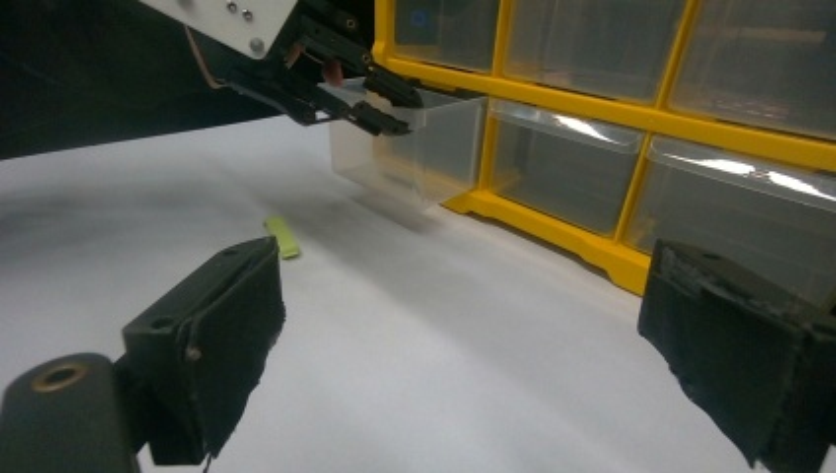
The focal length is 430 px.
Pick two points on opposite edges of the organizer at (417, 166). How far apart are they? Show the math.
Actual span ≈ 12.6 cm
Edge pixels: (330, 135), (479, 158)
Apparent span = √((479 − 330)² + (158 − 135)²) = 151 px
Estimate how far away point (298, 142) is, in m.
0.547
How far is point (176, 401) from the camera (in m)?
0.064
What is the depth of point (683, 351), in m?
0.082
